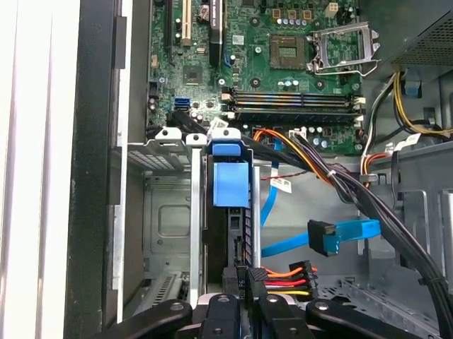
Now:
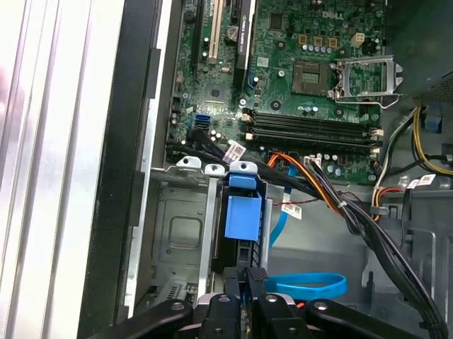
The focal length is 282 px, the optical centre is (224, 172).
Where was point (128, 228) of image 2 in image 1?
[109, 207]
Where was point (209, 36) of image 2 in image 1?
[181, 17]
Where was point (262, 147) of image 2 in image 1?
[245, 126]
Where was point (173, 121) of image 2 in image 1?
[152, 107]
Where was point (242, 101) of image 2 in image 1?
[221, 81]
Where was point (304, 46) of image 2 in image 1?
[279, 21]
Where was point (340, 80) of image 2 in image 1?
[317, 51]
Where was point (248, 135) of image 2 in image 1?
[229, 114]
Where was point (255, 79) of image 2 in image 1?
[232, 57]
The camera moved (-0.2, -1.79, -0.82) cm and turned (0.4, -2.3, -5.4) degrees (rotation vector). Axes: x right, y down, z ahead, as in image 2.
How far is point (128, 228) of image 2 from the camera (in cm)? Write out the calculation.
Same point in image 1: (109, 207)
Lens distortion: small
With the camera's turn undone = (109, 207) rotated by (-0.4, 2.3, 5.4) degrees = (119, 198)
Shift in y = 198 − 228 = -30 px
Pixels from centre = 198 − 172 = 26 px
Depth = (focal length × move down − pixels from centre × move ahead) / shift = (282 × (-1.79) − 26 × (-0.82)) / (-30) = (-504.78 − (-21.32)) / (-30) = -483.46 / (-30) = 16.1 cm
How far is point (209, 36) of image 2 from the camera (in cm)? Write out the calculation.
Same point in image 1: (181, 17)
Lens distortion: small
With the camera's turn undone = (181, 17) rotated by (-0.4, 2.3, 5.4) degrees = (207, 17)
Shift in y = 17 − 36 = -19 px
Pixels from centre = 17 − 172 = -155 px
Depth = (focal length × move down − pixels from centre × move ahead) / shift = (282 × (-1.79) − (-155) × (-0.82)) / (-19) = (-504.78 − 127.1) / (-19) = -631.88 / (-19) = 33.3 cm
